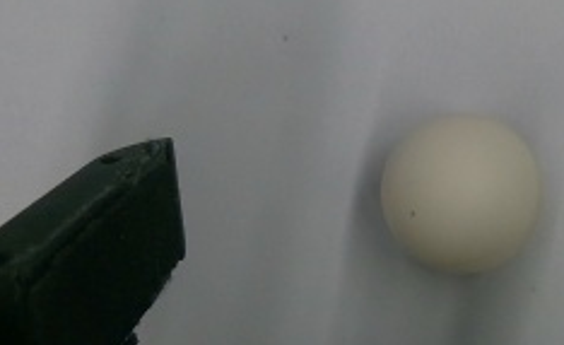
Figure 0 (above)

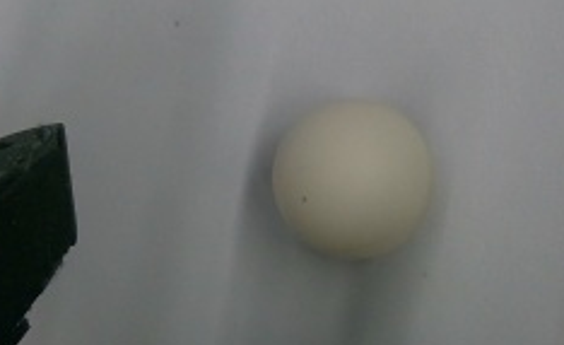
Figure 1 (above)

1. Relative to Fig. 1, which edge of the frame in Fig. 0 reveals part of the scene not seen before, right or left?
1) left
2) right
1
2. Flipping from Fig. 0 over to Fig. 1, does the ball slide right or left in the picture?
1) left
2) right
1
